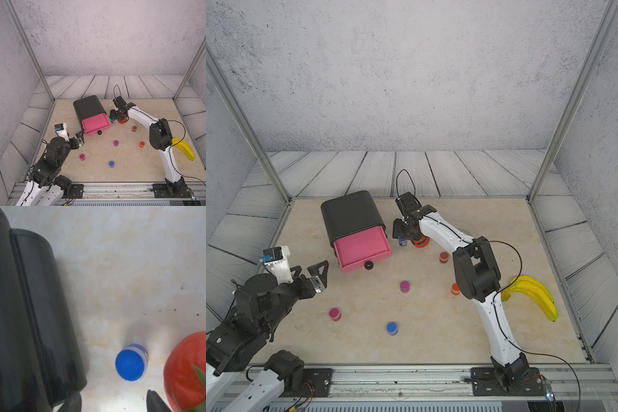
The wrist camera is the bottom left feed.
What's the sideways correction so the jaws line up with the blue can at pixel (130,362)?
Right 1.7cm.

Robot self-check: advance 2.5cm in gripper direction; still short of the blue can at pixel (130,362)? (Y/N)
Y.

